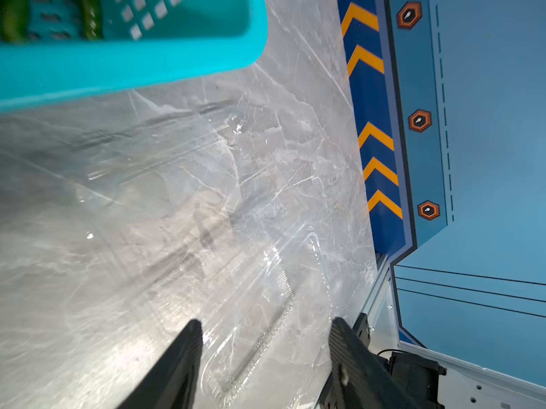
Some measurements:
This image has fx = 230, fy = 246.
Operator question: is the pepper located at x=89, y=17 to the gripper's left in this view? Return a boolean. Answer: True
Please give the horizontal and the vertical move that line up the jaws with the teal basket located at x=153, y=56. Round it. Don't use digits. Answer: Four centimetres left, nine centimetres up.
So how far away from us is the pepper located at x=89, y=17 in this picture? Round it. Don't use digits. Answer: Fifteen centimetres.
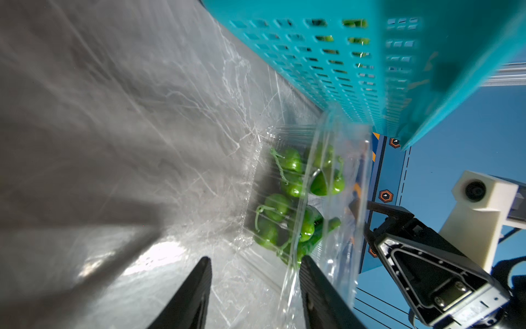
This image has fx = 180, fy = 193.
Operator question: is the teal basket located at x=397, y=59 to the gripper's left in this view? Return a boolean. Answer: False
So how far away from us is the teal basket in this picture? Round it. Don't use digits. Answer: Eight centimetres.
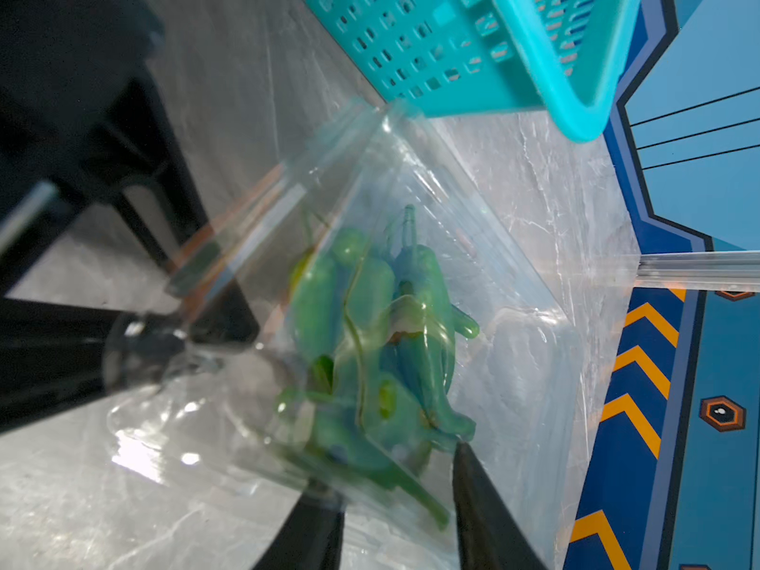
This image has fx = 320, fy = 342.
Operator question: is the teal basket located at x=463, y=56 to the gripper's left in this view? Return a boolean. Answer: False
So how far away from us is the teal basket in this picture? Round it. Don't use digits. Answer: Fourteen centimetres.
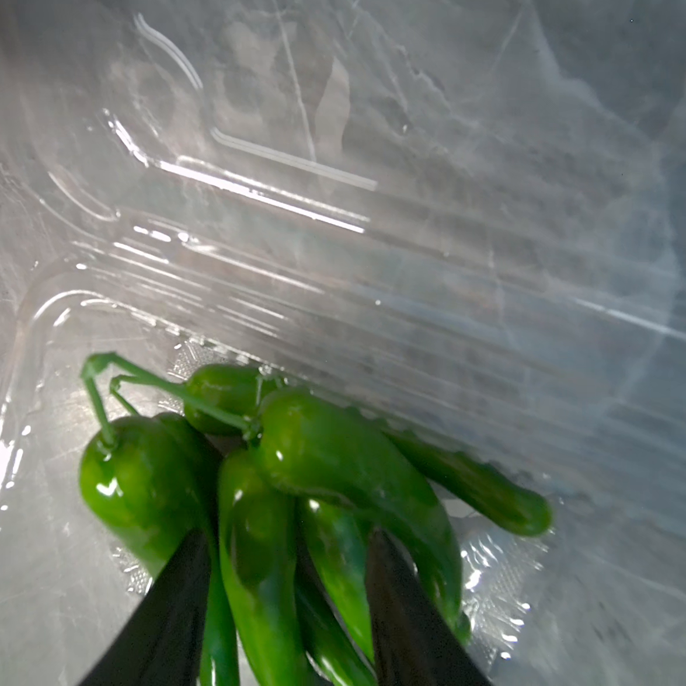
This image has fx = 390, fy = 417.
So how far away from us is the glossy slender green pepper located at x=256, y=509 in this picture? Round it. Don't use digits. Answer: Ten centimetres.
